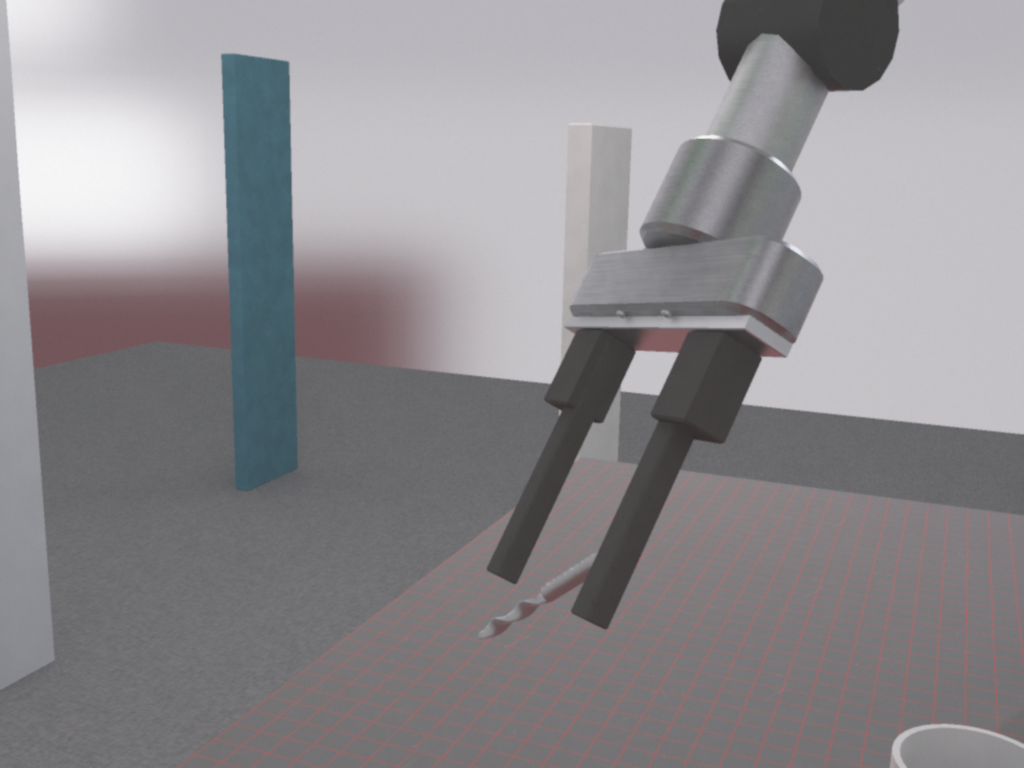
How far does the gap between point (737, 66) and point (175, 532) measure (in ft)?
10.135

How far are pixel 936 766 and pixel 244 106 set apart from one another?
332.5 centimetres

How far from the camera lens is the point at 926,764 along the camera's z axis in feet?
1.615

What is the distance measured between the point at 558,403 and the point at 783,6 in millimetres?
190

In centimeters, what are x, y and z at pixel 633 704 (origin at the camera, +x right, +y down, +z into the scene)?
(7.4, 19.5, 66.3)

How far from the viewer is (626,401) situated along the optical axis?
515.3 centimetres

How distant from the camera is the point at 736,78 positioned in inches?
18.14

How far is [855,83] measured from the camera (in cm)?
45.5

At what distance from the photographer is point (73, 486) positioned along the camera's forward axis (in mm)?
3713

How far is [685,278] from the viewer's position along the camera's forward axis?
1.383ft

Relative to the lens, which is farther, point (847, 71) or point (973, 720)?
point (973, 720)

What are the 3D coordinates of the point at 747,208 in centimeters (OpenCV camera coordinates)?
(9.3, -6.9, 43.0)

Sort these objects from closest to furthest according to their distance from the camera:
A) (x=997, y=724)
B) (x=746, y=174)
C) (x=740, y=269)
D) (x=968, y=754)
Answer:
(x=740, y=269) → (x=746, y=174) → (x=968, y=754) → (x=997, y=724)

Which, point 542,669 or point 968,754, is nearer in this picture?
point 968,754

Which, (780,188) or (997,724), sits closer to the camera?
(780,188)

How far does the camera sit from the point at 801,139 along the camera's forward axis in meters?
0.453

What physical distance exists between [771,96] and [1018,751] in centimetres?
30.3

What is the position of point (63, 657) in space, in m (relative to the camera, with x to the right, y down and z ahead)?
(-1.025, 0.625, 2.488)

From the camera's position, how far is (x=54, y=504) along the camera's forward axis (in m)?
3.526

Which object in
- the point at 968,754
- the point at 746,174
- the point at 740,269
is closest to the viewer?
the point at 740,269

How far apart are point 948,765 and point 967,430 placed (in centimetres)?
461.3

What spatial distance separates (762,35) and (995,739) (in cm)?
32.5

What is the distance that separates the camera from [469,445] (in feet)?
14.214
